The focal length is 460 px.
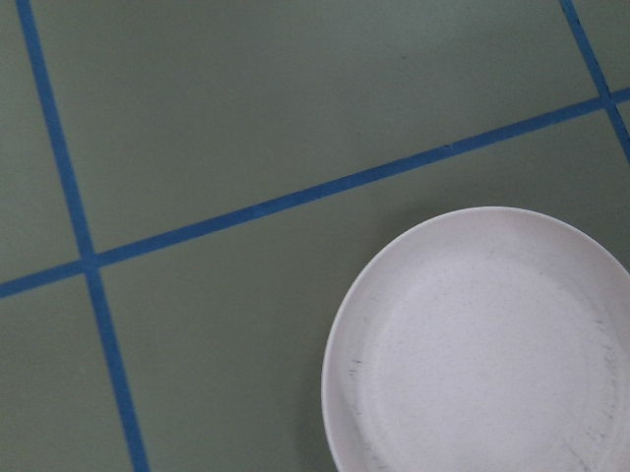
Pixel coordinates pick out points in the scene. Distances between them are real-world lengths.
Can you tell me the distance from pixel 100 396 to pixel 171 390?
4.6cm

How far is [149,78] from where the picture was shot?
1.096 ft

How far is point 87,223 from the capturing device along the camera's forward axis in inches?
12.49

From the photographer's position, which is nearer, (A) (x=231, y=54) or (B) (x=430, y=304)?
(B) (x=430, y=304)

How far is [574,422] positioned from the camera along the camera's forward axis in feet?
1.026

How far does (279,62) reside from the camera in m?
0.341

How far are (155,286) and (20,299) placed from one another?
0.090 metres

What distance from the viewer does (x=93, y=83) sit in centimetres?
33.1

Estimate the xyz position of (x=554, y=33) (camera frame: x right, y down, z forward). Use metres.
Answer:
(0.187, -0.161, 0.357)

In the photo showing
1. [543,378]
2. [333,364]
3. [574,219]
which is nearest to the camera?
[333,364]

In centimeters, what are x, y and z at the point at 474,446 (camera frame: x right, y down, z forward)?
(10.7, 14.0, 30.7)

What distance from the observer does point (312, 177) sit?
331mm

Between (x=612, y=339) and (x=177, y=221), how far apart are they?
0.314 m

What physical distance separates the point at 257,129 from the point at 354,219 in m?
0.097

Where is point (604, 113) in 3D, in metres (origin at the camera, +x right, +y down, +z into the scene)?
(0.222, -0.096, 0.349)

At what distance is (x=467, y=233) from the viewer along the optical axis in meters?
0.316

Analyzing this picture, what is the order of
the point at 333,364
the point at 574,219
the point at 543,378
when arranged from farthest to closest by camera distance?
the point at 574,219 → the point at 543,378 → the point at 333,364

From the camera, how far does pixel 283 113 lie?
336 mm

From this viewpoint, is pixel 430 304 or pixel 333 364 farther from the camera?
pixel 430 304

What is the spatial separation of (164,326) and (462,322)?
20.4 centimetres

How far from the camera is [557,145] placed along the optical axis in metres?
0.344
